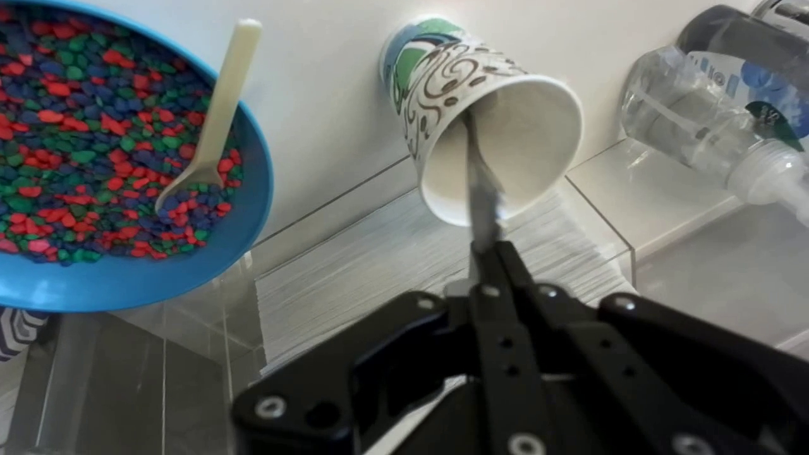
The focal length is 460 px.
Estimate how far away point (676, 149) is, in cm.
35.3
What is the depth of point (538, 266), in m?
0.277
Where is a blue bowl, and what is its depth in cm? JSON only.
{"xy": [119, 283], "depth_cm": 27.5}
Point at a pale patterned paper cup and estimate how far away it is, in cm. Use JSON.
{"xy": [445, 73], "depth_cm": 22.2}
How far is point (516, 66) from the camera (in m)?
0.217
